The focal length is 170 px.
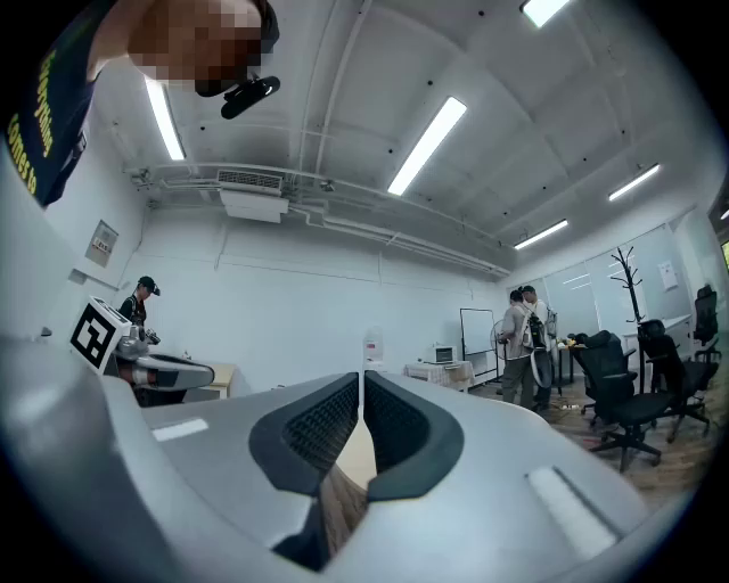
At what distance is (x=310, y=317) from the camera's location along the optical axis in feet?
7.808

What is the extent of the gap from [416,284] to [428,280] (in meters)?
0.354

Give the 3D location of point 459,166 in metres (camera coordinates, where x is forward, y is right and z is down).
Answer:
(2.322, 1.604, -2.053)

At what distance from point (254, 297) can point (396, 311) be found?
223.5 cm

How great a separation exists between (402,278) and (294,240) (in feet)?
6.571

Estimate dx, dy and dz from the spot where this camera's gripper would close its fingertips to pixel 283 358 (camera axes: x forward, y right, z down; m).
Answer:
(1.988, -1.083, 0.882)

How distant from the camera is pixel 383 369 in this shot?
2254mm

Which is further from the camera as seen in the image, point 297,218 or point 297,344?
point 297,218

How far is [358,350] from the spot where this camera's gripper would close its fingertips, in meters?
2.532

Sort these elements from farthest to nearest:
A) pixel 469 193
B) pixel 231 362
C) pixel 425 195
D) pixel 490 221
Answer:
pixel 490 221 → pixel 425 195 → pixel 469 193 → pixel 231 362

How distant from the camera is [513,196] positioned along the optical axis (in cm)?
261.3

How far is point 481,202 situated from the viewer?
9.615 ft

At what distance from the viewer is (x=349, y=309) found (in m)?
2.618

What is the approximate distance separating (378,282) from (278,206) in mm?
1946

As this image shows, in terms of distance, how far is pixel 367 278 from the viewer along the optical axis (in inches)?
113.39

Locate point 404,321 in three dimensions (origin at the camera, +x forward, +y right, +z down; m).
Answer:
(2.892, 0.700, 0.572)

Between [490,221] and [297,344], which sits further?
[490,221]

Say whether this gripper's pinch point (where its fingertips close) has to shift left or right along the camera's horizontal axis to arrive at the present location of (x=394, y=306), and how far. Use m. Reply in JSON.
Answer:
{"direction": "right", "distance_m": 0.527}

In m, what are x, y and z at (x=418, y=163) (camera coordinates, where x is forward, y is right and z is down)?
(1.458, 0.543, -1.254)

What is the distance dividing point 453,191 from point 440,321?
8.350 feet

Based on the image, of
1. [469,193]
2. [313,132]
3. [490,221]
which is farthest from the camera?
[490,221]

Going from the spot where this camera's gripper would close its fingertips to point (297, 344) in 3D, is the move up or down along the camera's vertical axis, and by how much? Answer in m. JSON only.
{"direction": "down", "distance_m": 0.715}

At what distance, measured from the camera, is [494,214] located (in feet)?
10.445

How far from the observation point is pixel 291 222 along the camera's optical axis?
8.816 ft

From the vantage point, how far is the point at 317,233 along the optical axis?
2798 mm

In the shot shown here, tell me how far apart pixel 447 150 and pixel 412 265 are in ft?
6.924

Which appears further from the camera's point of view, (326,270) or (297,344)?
(326,270)
